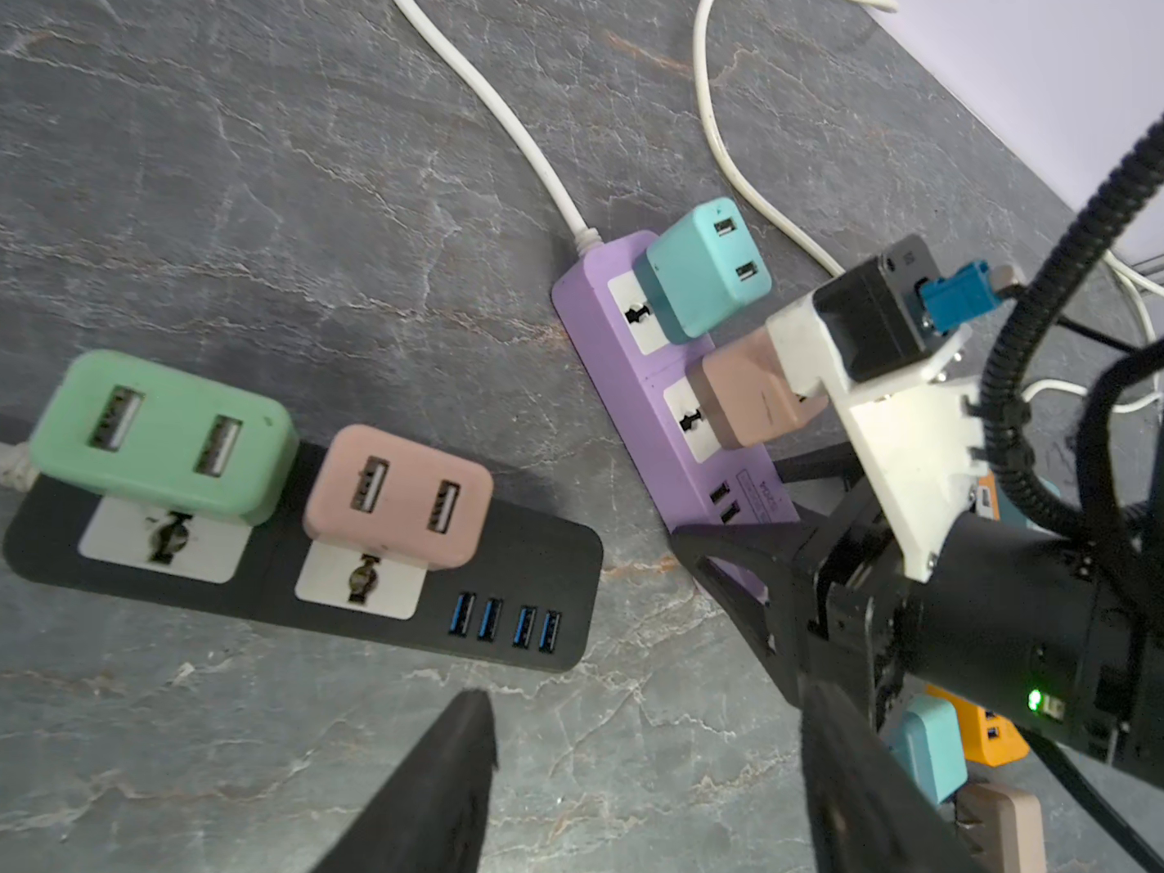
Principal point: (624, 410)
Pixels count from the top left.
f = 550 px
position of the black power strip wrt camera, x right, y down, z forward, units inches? [-1.6, 1.8, 7.7]
